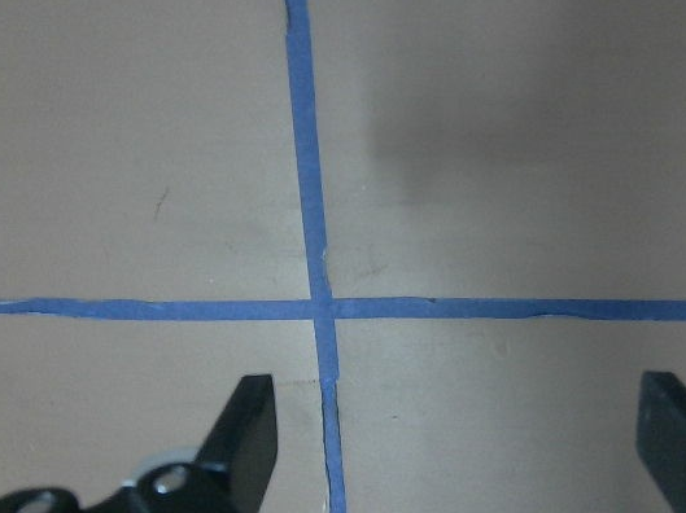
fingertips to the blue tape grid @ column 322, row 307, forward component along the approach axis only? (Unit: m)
0.119 meters

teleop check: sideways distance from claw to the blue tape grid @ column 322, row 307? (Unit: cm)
Left 5.6 centimeters

